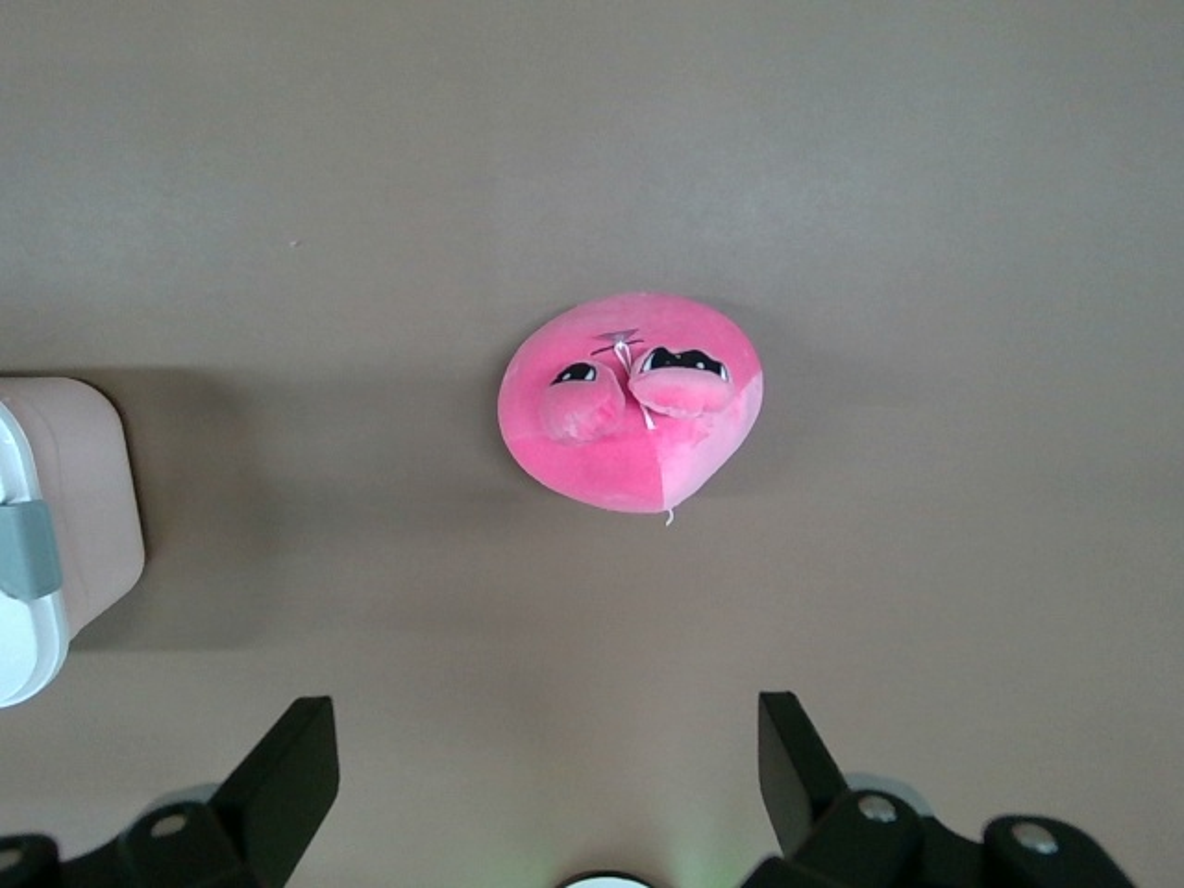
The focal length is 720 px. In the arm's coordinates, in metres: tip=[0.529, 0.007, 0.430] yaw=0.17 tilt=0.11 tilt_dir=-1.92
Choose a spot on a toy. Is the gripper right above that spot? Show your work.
Toy: at (631, 396)
Where the gripper would land: (599, 446)
Error right in the image ≈ 0.018 m
Error up in the image ≈ 0.030 m
Image right, in the arm's axes = (cos(yaw), sin(yaw)) = (cos(0.17), sin(0.17)) = (0.986, 0.169)
Image up, in the arm's axes = (-sin(yaw), cos(yaw)) = (-0.169, 0.986)
Move = error right × image right + error up × image up = 0.018 × (0.986, 0.169) + 0.030 × (-0.169, 0.986) = (0.013, 0.033) m
New position = tip + move = (0.529, 0.007) + (0.013, 0.033) = (0.542, 0.040) m
Length of the move = √(0.013² + 0.033²) = 0.035 m
Lined up (within 0.02 m)? 0.035 ≥ 0.02, so no
